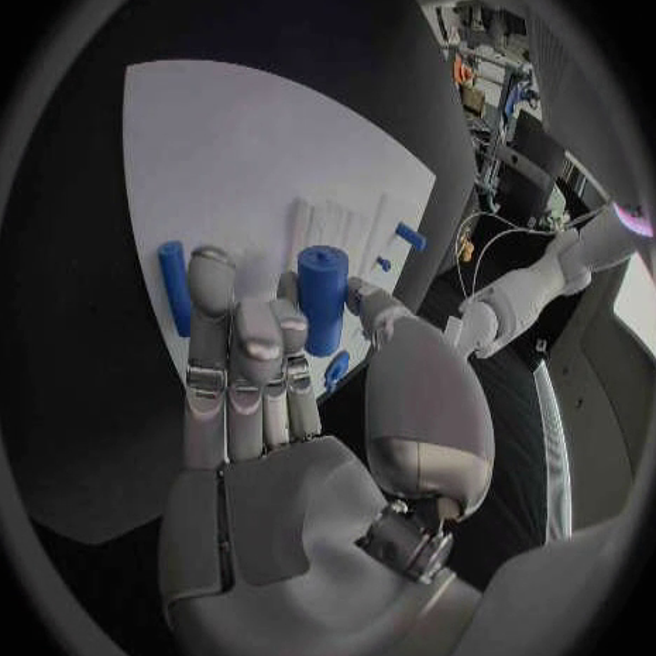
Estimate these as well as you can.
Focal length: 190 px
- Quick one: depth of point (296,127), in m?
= 0.100
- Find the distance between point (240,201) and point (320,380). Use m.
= 0.292
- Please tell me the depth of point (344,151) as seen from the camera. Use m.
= 0.135
